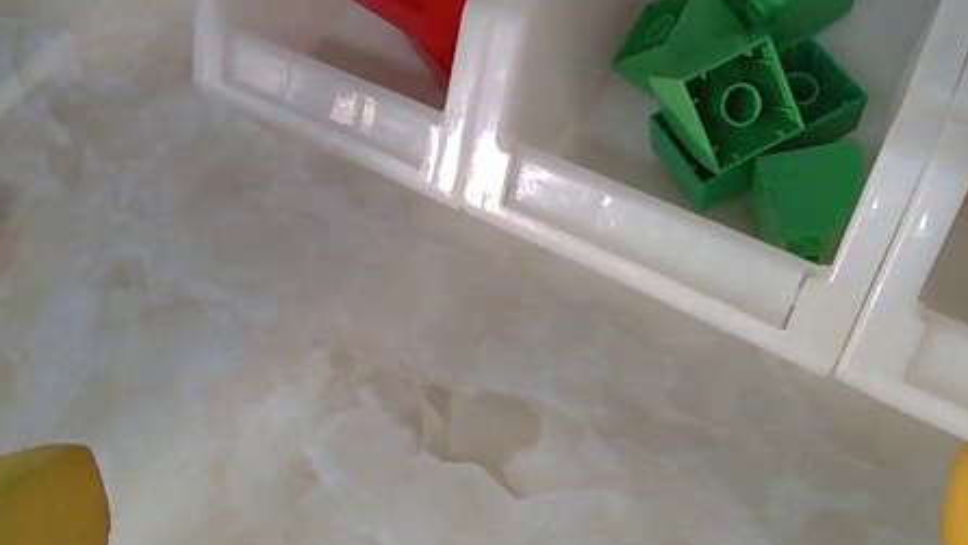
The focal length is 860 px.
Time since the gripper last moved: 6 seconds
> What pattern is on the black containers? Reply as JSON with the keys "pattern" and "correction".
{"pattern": null, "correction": "The containers are white, not black, and they are plain."}
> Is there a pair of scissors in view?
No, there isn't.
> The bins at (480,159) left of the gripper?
yes
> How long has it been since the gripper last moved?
It has been 6 seconds since the gripper last moved.
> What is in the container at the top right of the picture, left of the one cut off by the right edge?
Green toy bricks
